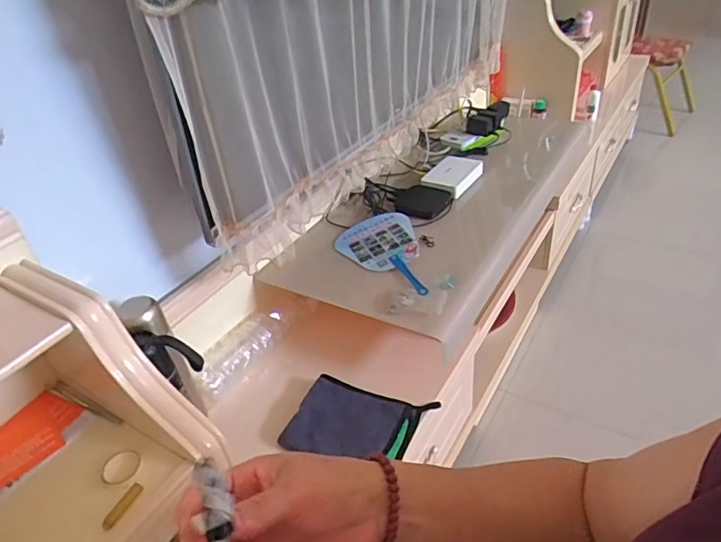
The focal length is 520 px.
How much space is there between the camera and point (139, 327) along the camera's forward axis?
71.3cm

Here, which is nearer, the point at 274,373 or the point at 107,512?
the point at 107,512

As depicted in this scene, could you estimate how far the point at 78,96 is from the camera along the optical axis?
0.652m

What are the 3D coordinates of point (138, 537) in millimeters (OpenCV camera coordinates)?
(-218, 262, 511)

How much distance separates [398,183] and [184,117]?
2.172 feet

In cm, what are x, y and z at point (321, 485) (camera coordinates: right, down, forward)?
(-2.2, 12.1, 29.3)

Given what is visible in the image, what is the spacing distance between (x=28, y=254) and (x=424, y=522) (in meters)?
0.541

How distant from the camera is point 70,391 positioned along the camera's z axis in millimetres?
668

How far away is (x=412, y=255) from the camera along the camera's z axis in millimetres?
941

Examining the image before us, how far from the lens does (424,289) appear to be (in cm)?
85.1

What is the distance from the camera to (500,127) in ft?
4.128

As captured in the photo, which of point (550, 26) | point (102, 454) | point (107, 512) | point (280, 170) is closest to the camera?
point (107, 512)

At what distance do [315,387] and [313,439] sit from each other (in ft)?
0.281

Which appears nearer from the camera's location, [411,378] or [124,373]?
[124,373]

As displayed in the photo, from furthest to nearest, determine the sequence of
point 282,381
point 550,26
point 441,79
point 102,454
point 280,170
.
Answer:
point 550,26 > point 441,79 > point 282,381 > point 280,170 > point 102,454

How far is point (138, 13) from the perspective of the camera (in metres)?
0.549

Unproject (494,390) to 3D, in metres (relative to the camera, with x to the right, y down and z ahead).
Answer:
(0.319, 0.284, 1.234)

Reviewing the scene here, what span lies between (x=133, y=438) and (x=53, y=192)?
335 millimetres

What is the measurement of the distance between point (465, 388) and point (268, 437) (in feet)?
1.301

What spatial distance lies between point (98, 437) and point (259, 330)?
0.366 meters

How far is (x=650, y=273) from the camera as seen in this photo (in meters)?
1.824

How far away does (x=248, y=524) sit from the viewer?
0.266m
